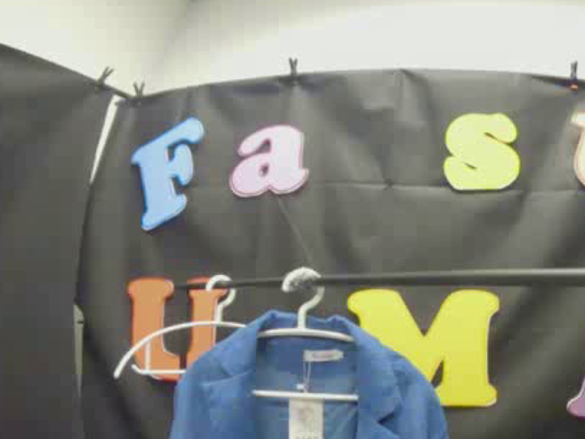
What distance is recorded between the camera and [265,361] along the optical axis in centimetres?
63.3

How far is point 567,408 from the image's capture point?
0.80 m

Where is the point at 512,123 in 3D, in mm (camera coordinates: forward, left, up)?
(1097, -547, 314)

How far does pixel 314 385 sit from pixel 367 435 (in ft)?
0.37

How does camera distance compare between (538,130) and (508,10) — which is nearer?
(538,130)

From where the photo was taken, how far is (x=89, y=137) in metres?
1.34

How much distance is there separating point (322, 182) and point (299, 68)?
0.51m

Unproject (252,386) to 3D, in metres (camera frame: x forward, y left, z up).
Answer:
(0.604, 0.066, -0.255)

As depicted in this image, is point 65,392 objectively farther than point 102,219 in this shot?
No

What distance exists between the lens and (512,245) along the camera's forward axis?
99.0 cm

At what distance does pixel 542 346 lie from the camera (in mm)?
876

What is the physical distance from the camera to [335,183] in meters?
1.19

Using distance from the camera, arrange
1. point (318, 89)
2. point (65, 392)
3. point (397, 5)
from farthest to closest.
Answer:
point (397, 5), point (318, 89), point (65, 392)

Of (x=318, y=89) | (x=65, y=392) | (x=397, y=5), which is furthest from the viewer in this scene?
(x=397, y=5)

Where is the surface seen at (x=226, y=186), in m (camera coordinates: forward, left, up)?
(1.279, 0.187, 0.108)

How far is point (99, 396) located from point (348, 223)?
2.874ft

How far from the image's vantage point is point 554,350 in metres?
0.86

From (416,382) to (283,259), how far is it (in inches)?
24.89

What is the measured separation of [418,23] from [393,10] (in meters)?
0.16

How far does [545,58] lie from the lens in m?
1.21

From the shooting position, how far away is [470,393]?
88.2 centimetres

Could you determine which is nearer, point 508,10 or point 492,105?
point 492,105

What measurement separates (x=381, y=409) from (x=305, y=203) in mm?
734
